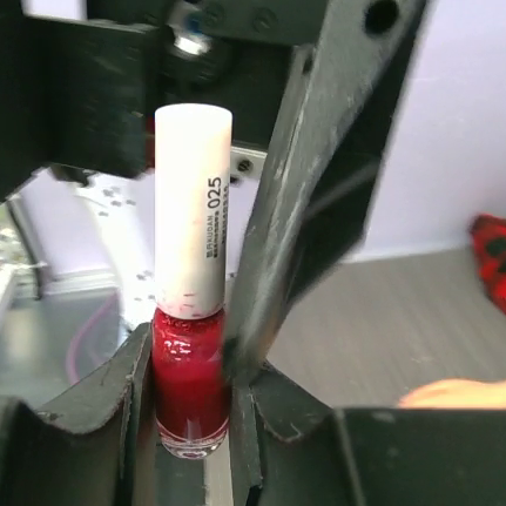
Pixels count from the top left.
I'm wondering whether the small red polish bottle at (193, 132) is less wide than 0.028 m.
yep

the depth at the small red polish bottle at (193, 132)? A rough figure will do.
Around 9 cm.

